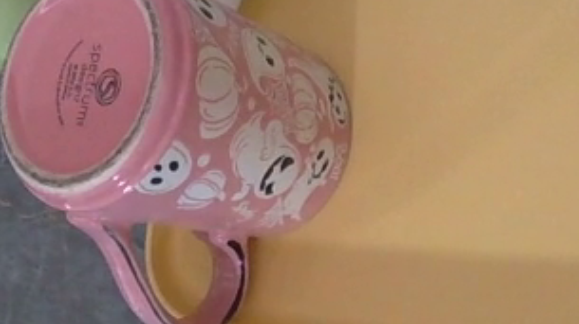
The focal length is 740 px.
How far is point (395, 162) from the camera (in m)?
0.295
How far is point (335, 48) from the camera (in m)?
0.322
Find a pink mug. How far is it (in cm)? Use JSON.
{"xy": [168, 120], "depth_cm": 22.0}
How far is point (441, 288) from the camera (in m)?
0.274
